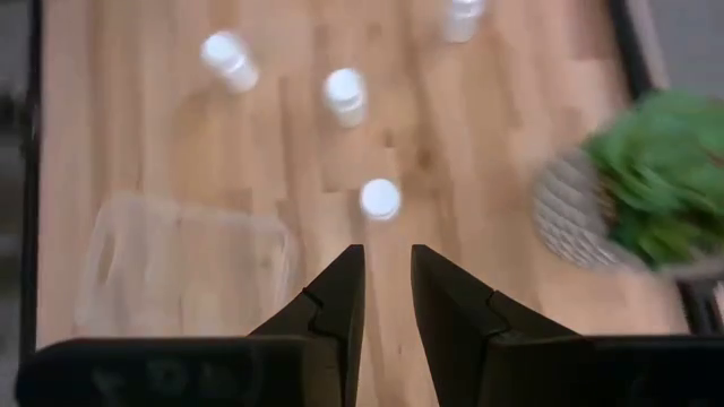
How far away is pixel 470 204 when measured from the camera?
16.34 inches

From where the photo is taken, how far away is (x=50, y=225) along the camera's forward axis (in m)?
0.45

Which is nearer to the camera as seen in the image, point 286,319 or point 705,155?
point 286,319

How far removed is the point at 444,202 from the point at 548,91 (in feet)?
0.58

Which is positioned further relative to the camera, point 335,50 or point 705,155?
point 335,50

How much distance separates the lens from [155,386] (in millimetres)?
35

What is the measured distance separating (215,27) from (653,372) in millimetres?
552

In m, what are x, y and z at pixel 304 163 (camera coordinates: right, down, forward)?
(-0.065, -0.044, 0.435)

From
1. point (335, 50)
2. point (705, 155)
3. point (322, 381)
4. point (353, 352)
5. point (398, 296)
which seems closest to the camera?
point (322, 381)

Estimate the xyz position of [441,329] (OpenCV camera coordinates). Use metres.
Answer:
(0.018, 0.028, 0.079)

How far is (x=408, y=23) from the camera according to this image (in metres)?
0.46

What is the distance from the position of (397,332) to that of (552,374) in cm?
38.7

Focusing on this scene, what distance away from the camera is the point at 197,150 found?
1.478ft

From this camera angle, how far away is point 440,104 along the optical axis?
1.421ft

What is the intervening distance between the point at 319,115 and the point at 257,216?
0.459ft

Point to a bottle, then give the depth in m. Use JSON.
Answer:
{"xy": [380, 198], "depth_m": 0.400}

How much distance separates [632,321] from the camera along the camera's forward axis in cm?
39.1

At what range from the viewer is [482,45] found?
17.26 inches
